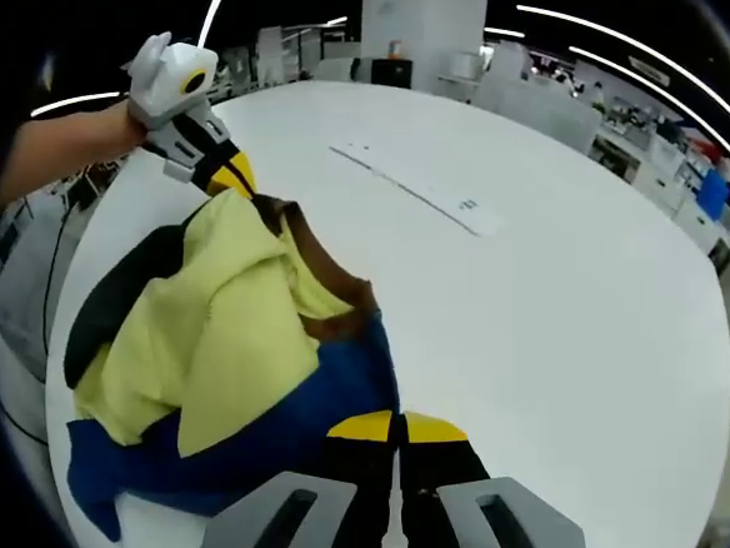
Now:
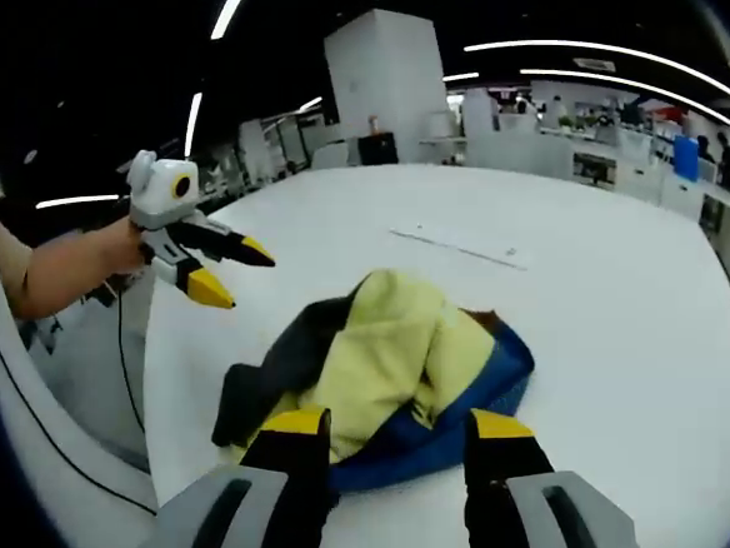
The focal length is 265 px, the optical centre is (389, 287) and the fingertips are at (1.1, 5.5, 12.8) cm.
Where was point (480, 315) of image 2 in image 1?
[352, 287]
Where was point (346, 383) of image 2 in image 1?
[129, 357]
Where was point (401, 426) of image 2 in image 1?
[169, 428]
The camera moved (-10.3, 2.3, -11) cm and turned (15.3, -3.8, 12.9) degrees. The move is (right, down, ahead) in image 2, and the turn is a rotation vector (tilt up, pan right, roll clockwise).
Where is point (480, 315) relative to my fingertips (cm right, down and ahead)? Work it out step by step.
Same point in image 1: (352, 287)
Lens distortion: small
With the camera's turn undone = (352, 287) rotated by (-15.3, 3.8, -12.9) degrees = (378, 365)
Shift in x = 378 - 480 = -102 px
Pixels from centre = 378 - 389 = -11 px
Depth = (focal length · move right - pixels from centre · move ahead) / shift = (265 · (-10.3) - (-11) · (-11)) / (-102) = (-2729.5 - 121) / (-102) = -2850.5 / (-102) = 27.9 cm
Right of the camera ≈ 10.0 cm
Down from the camera ≈ 3.2 cm
Offset = (right, down, depth) - fingertips = (10.0, 3.2, 27.9) - (1.1, 5.5, 12.8) = (8.9, -2.3, 15.1) cm
Between the fingers? no
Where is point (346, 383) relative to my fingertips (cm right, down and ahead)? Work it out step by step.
Same point in image 1: (129, 357)
Lens distortion: too large to triangulate
Depth ≈ 19.9 cm
Right of the camera ≈ -3.4 cm
Down from the camera ≈ 7.6 cm
Offset = (right, down, depth) - fingertips = (-3.4, 7.6, 19.9) - (1.1, 5.5, 12.8) = (-4.5, 2.1, 7.1) cm
Between the fingers? no
